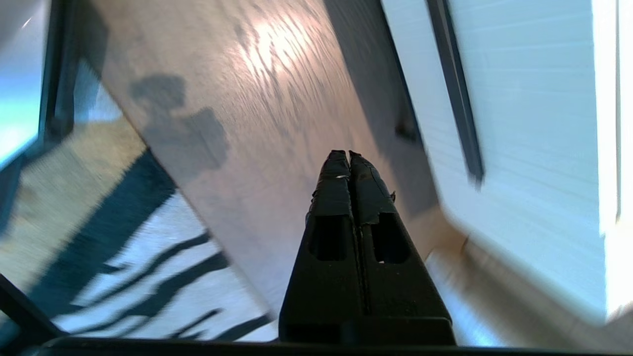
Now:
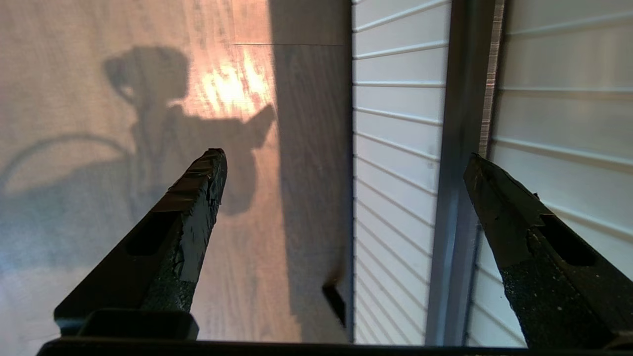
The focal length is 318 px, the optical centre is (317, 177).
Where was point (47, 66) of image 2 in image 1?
[205, 37]
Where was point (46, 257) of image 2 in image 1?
[235, 148]
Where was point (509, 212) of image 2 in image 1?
on the gripper
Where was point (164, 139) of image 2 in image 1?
[273, 59]
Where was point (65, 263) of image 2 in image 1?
[245, 150]
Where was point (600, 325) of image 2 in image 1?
on the gripper
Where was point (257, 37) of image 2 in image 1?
out of view
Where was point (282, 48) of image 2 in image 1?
out of view
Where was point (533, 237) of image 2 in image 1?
on the gripper
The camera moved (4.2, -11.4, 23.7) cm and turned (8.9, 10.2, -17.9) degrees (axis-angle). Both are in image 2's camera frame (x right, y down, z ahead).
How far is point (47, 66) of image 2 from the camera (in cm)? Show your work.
In image 1: (205, 37)
Lens distortion: small
Without the rotation = (205, 37) rotated by (-8.9, -10.2, 17.9) degrees = (190, 49)
Disparity in x = 190 - 47 = 143 px
Pixels from centre = 190 - 317 = -127 px
Depth = (focal length × move right - pixels from centre × move ahead) / disparity = (318 × 4.2 - (-127) × 23.7) / 143 = (1335.6 - (-3009.9)) / 143 = 4345.5 / 143 = 30.4 cm
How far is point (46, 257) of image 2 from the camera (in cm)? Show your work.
In image 1: (235, 148)
Lens distortion: small
Without the rotation = (235, 148) rotated by (-8.9, -10.2, 17.9) degrees = (179, 162)
Disparity in x = 179 - 46 = 133 px
Pixels from centre = 179 - 317 = -138 px
Depth = (focal length × move right - pixels from centre × move ahead) / disparity = (318 × 4.2 - (-138) × 23.7) / 133 = (1335.6 - (-3270.6)) / 133 = 4606.2 / 133 = 34.6 cm
